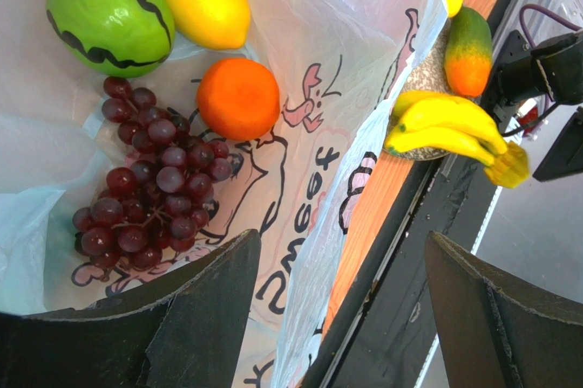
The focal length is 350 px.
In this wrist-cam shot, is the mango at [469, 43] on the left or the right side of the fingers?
Confirmed: right.
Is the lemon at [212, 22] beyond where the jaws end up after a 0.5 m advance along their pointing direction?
no
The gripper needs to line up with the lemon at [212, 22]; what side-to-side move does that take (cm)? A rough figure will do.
11 cm to the left to line up with the lemon at [212, 22].
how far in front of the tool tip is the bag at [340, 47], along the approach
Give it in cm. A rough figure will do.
Roughly 18 cm ahead of the tips.
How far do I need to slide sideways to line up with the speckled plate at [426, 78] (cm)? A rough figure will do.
Around 11 cm to the right.
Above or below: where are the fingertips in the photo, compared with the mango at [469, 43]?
In the photo, the fingertips are below the mango at [469, 43].
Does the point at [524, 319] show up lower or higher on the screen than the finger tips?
The point at [524, 319] is lower in the photo.
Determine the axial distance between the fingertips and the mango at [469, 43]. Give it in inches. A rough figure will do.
Around 14 in to go.
